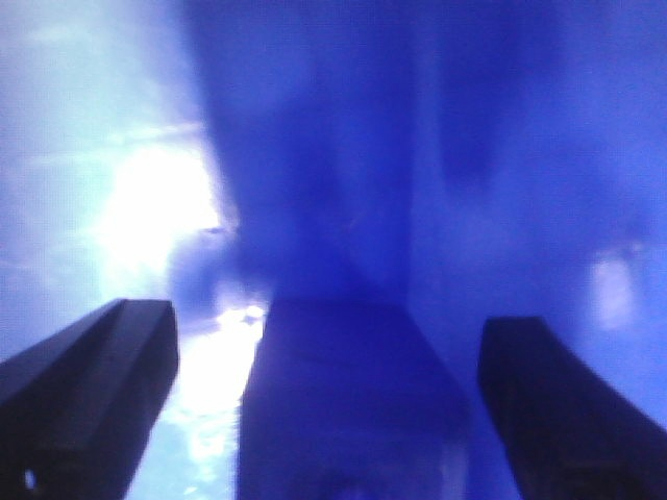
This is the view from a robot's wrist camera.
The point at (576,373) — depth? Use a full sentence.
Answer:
The depth of the point at (576,373) is 89 mm.
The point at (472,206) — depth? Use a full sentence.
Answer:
The depth of the point at (472,206) is 160 mm.
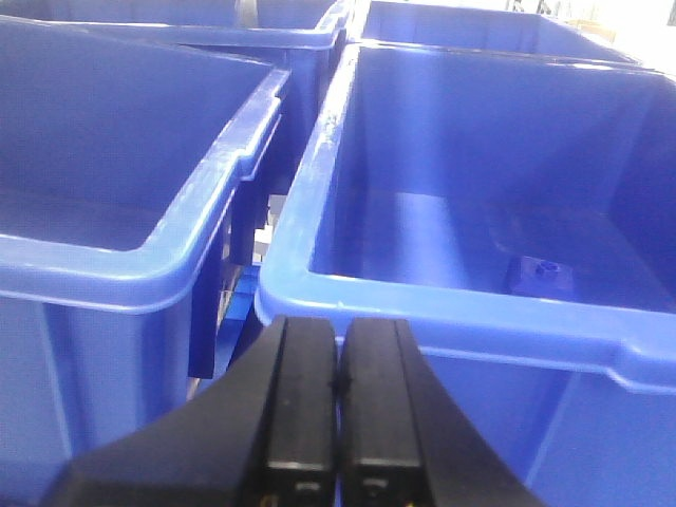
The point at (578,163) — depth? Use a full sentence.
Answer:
The depth of the point at (578,163) is 604 mm.
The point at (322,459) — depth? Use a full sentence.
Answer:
The depth of the point at (322,459) is 77 mm.
